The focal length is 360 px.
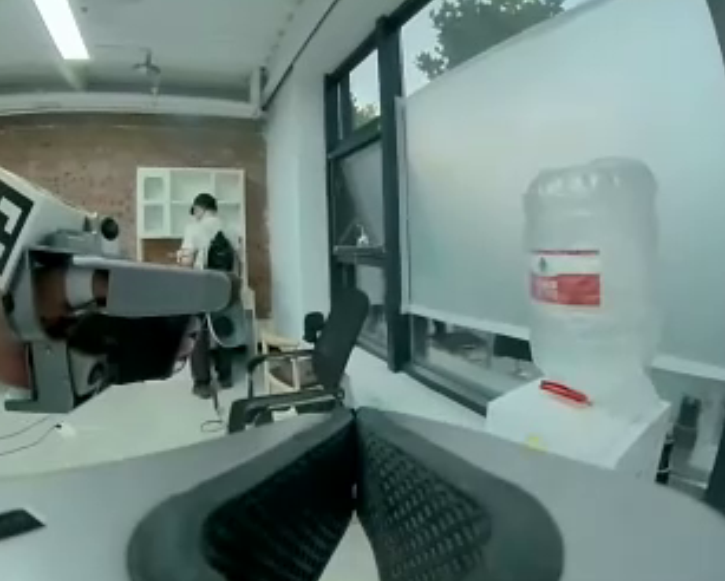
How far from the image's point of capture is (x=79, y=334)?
0.707 feet

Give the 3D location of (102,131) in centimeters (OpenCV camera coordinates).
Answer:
(-259.9, -150.4, 282.2)

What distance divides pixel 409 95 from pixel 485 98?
0.626 meters

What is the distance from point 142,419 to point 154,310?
101.63 inches

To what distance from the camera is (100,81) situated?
2.623 meters

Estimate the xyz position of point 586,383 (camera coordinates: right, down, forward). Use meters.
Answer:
(0.414, 0.183, 0.606)

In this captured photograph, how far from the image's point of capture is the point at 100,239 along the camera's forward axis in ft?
0.772

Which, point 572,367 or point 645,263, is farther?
point 572,367

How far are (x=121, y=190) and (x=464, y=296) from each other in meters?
3.249

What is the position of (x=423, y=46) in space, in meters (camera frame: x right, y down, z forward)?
(0.360, -1.372, 1.712)

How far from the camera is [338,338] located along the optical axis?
1.509m

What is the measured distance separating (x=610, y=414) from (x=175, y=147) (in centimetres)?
384.5

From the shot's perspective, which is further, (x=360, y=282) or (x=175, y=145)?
(x=175, y=145)

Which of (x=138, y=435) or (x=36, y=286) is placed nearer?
(x=36, y=286)

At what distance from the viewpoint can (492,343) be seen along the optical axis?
1.766 meters

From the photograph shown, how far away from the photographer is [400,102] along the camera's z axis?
1.944 metres

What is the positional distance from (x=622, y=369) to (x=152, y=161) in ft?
12.579

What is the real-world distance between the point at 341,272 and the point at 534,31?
7.249 feet

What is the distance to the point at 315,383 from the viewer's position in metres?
1.902

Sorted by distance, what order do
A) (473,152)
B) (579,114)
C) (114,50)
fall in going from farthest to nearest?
(114,50) → (473,152) → (579,114)

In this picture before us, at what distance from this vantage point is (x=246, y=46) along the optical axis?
8.324ft

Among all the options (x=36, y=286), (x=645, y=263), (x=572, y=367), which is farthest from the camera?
(x=572, y=367)

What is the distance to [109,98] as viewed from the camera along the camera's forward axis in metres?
2.633
